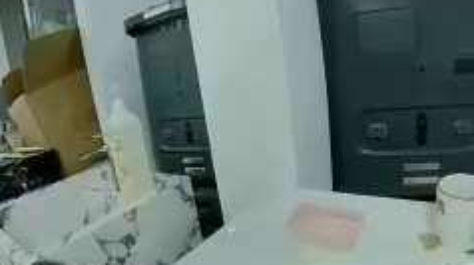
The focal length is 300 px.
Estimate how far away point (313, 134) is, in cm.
65.6
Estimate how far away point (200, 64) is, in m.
0.644
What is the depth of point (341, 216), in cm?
49.4
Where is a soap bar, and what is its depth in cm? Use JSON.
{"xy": [313, 226], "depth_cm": 49.8}
